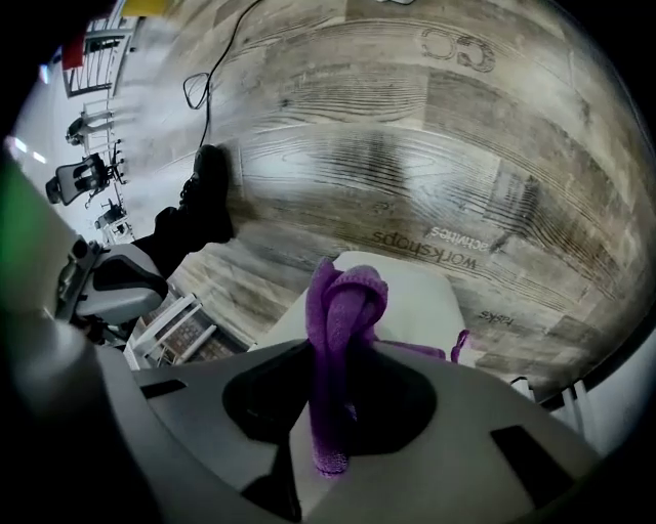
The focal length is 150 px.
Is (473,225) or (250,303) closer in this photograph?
(473,225)

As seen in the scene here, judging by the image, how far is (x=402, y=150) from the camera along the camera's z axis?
17.8cm

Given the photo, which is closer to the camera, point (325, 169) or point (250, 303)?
point (325, 169)

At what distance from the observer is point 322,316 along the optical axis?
0.10 metres

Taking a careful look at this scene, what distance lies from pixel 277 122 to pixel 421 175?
0.857ft

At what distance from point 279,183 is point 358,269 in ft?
0.88

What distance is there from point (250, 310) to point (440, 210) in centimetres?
76.5

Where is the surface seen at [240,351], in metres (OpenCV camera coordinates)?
(-0.864, 0.845, 1.243)

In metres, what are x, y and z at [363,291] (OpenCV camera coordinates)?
(0.021, 0.018, 0.098)

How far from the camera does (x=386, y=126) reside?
167 millimetres

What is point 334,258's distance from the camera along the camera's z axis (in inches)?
12.64

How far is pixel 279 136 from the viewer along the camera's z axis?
0.23 metres

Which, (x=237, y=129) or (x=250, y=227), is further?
(x=250, y=227)

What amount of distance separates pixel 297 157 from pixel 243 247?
317 millimetres

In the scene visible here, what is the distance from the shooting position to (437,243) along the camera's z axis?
222mm

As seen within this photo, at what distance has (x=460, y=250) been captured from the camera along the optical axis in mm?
209

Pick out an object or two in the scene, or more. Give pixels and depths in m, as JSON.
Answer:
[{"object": "purple cloth", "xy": [350, 292], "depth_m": 0.099}]

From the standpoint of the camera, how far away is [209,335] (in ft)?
4.21
